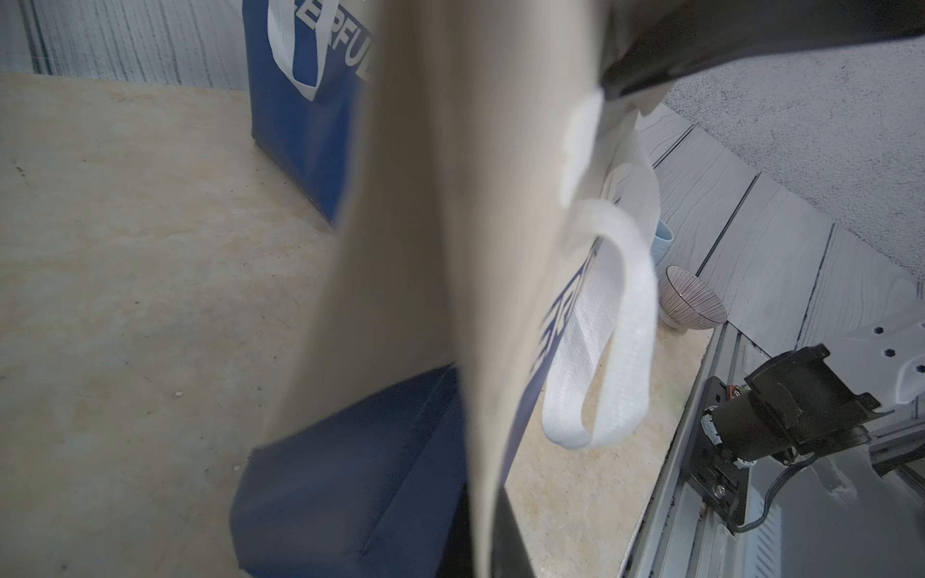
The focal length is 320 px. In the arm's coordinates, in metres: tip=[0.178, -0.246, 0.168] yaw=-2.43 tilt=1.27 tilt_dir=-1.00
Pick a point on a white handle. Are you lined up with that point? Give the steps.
White handle: pixel (277, 29)
Going straight down, the gripper lands at: (475, 490)
Error right in the image ≈ -0.175 m
Error up in the image ≈ 0.318 m
Image right, in the arm's axes = (cos(yaw), sin(yaw)) = (cos(-2.43), sin(-2.43)) = (-0.757, -0.653)
Image up, in the arm's axes = (-sin(yaw), cos(yaw)) = (0.653, -0.757)
Move = error right × image right + error up × image up = -0.175 × (-0.757, -0.653) + 0.318 × (0.653, -0.757) = (0.340, -0.126) m
Target = tip + move = (0.178, -0.246) + (0.340, -0.126) = (0.518, -0.372) m
Distance to move = √(0.340² + (-0.126)²) = 0.363 m
Lined up (within 0.02 m)? 0.363 ≥ 0.02, so no
